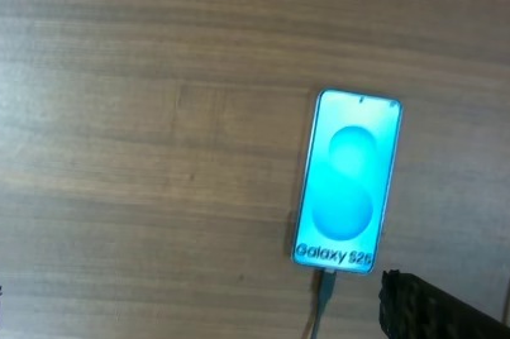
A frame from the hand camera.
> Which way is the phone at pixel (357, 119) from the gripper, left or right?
Right
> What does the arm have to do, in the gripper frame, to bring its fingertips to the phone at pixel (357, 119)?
13.1 centimeters right, then 5.3 centimeters down, then 23.9 centimeters forward
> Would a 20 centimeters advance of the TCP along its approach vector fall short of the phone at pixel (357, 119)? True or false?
True
